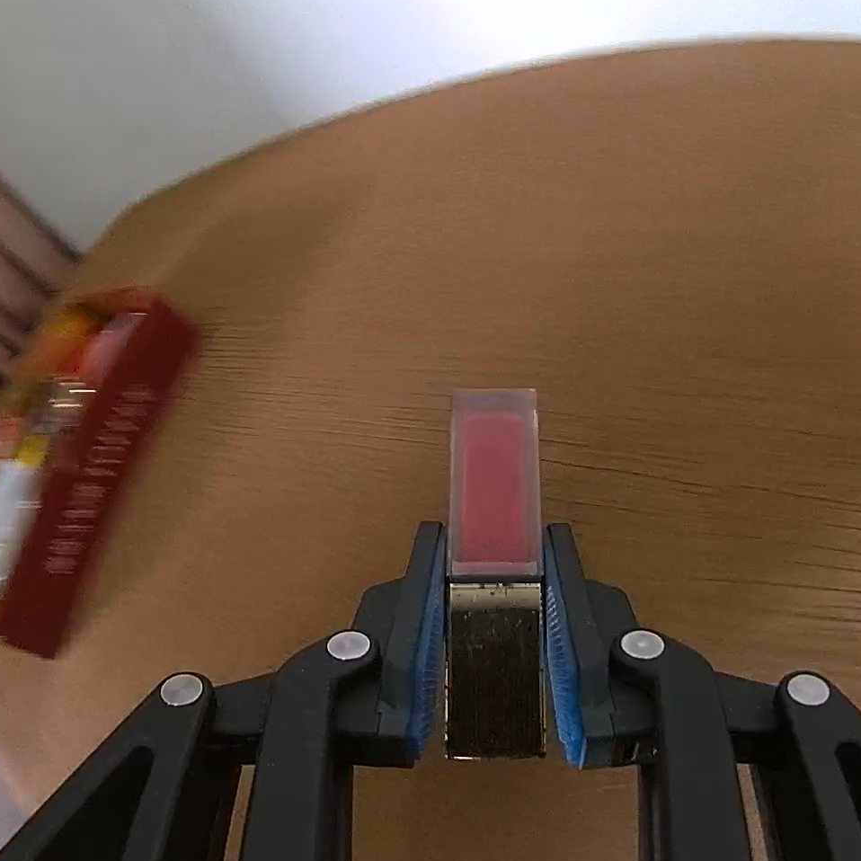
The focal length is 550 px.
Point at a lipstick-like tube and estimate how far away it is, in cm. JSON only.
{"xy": [494, 481], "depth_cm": 11.2}
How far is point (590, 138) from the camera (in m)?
0.281
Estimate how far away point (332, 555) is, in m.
0.198
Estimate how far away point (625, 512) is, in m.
0.167
